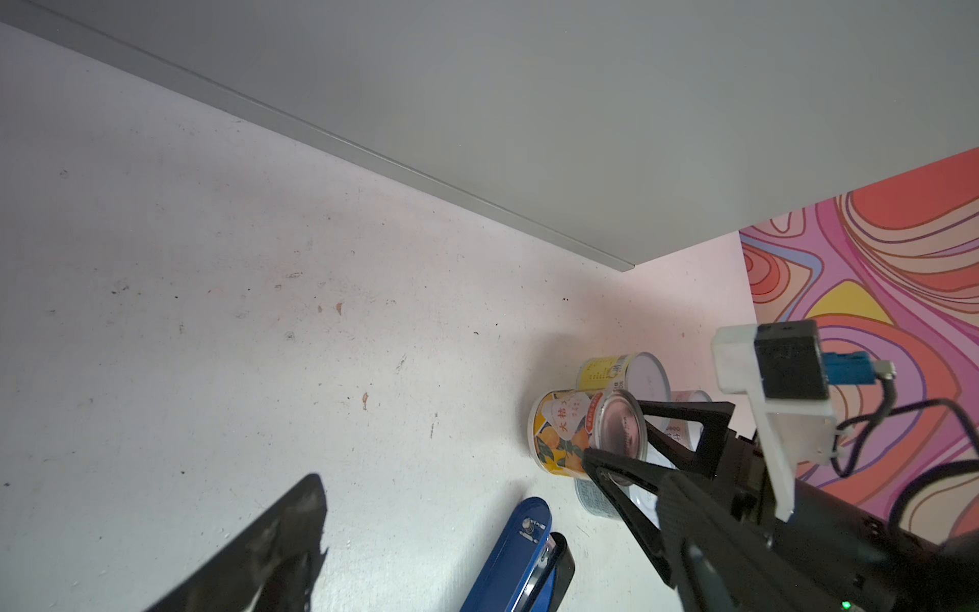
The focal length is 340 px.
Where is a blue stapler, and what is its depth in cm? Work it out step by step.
Pixel: (514, 556)
Edges: (492, 550), (566, 589)
Span in the image = sqrt((566 - 492)**2 + (589 - 550)**2) = 84 px
Actual span ~ 6.6 cm
Distance = focal length * actual span / span in the image = 340 * 6.6 / 84 = 26.7 cm
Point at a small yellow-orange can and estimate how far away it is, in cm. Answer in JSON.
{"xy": [561, 431], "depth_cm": 27.1}
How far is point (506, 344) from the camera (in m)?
0.323
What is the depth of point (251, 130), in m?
0.235
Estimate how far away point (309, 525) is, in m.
0.087
